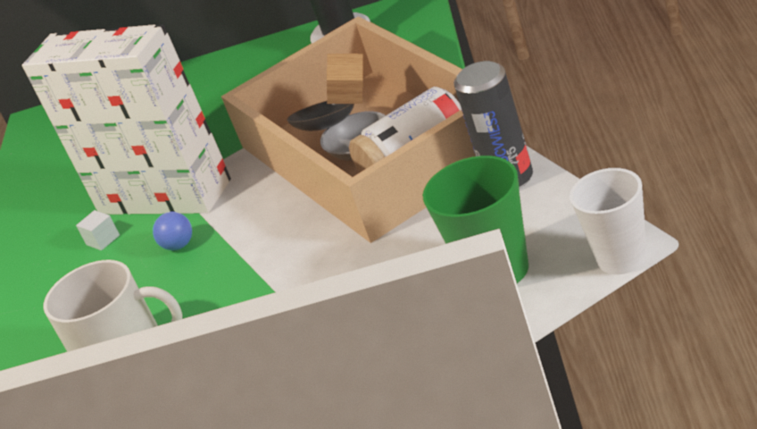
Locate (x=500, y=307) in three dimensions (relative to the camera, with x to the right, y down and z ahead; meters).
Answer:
(0.073, 0.055, 0.830)

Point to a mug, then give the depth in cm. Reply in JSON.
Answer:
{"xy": [94, 296], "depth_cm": 142.1}

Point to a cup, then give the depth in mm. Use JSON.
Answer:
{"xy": [615, 226], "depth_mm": 1250}

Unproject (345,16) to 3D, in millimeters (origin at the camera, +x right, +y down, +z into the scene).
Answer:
(-41, -249, 1748)

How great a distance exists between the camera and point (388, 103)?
65.12 inches

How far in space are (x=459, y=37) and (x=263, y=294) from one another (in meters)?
0.63

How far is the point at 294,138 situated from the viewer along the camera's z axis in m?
1.51

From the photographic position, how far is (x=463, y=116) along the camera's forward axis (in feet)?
4.63

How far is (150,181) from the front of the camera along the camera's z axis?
158.4 cm

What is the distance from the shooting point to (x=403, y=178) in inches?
56.61

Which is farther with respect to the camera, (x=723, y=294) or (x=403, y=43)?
(x=723, y=294)

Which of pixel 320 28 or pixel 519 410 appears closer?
pixel 519 410

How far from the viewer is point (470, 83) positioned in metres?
1.38

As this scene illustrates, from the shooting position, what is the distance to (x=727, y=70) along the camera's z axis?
10.385ft

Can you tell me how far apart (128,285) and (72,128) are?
29.2 cm

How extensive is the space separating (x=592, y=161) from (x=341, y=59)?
1.56 m

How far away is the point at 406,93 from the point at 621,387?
101.5 cm

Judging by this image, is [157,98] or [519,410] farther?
[157,98]

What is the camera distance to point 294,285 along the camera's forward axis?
142.8 cm
